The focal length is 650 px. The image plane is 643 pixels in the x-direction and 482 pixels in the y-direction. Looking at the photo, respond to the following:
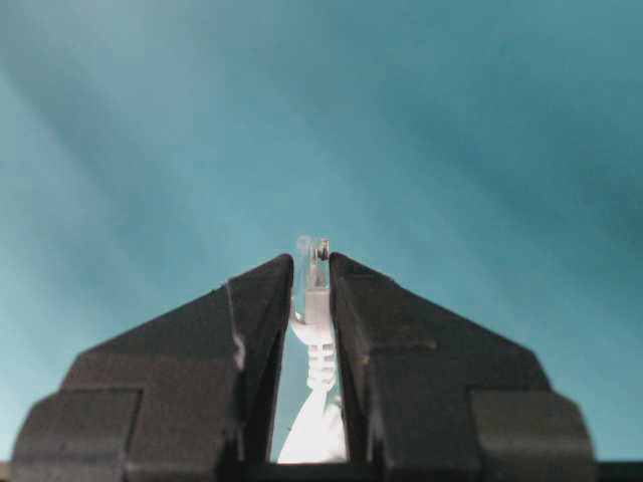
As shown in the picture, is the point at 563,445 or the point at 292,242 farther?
the point at 292,242

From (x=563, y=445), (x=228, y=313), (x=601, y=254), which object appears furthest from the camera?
(x=601, y=254)

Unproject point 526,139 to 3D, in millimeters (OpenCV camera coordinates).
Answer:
(75, -40, 233)

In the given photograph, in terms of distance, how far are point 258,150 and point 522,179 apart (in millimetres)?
96

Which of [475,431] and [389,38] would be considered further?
[389,38]

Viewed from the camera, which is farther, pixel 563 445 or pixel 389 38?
pixel 389 38

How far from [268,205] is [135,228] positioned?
0.05 m

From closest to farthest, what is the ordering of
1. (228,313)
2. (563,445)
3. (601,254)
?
(563,445) → (228,313) → (601,254)

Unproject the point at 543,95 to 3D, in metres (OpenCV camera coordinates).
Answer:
(0.081, -0.055, 0.233)

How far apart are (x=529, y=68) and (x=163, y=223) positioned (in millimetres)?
146

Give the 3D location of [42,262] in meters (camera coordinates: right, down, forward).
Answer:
(-0.106, 0.005, 0.251)

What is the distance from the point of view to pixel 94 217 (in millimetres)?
250

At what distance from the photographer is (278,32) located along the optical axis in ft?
0.80

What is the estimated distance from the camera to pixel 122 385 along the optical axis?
78 millimetres

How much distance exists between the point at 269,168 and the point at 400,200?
0.05m

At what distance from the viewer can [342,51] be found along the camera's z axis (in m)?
0.24

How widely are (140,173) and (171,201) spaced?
16mm

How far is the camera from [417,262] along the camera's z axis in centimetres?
23.5

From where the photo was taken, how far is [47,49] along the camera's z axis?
0.25 metres

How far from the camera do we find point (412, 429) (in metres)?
0.07

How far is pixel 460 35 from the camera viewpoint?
0.24m

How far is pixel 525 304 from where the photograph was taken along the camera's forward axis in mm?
227

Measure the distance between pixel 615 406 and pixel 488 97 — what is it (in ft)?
0.38
